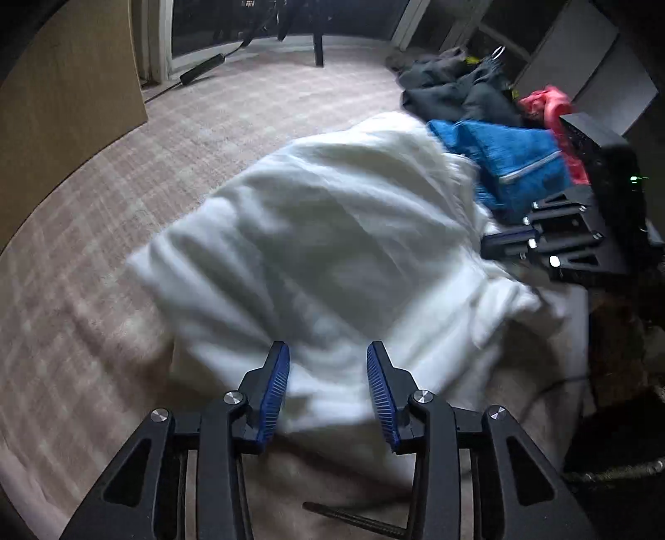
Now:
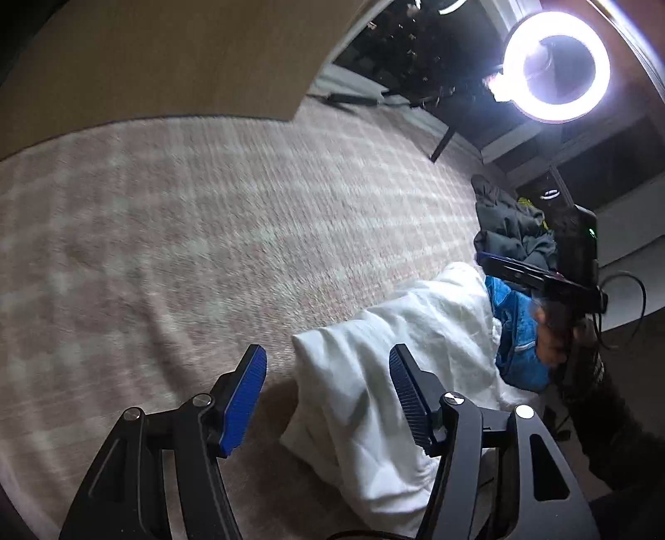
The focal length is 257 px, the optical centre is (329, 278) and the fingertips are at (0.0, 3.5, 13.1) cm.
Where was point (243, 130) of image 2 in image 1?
[111, 152]
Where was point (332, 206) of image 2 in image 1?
[194, 151]
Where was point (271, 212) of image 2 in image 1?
[139, 188]
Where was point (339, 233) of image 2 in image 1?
[204, 166]
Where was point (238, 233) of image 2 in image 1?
[116, 218]
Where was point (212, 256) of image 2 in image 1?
[101, 246]
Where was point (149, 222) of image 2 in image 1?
[62, 253]
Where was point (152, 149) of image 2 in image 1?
[56, 209]
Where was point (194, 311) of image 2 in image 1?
[96, 290]
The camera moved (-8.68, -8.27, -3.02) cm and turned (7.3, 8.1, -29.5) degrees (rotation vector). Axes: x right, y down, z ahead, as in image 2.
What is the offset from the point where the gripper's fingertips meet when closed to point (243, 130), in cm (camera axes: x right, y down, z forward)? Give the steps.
Match in image 1: (111, 152)
Lens distortion: too large to triangulate
Depth by eye ~ 19.7 cm
Right of the camera ~ -7.8 cm
Down from the camera ~ -13.5 cm
Offset = (right, down, depth) - fingertips = (-7.8, -13.5, 19.7) - (0.0, 3.5, 13.1) = (-7.8, -17.0, 6.6) cm
Would closing now pinch that exact spot? no
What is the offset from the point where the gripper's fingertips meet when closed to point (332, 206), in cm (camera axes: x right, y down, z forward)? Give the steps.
Match in image 1: (194, 151)
Lens distortion: too large to triangulate
Depth by eye ~ 22.8 cm
Right of the camera = (x - centre x) * depth / focal length = (332 - 329) * 22.8 / 257 = 0.3 cm
Down from the camera = (y - centre y) * depth / focal length = (206 - 278) * 22.8 / 257 = -6.4 cm
Offset = (right, down, depth) - fingertips = (0.3, -6.4, 22.8) - (0.0, 3.5, 13.1) = (0.3, -9.9, 9.7) cm
Would closing now pinch that exact spot? no
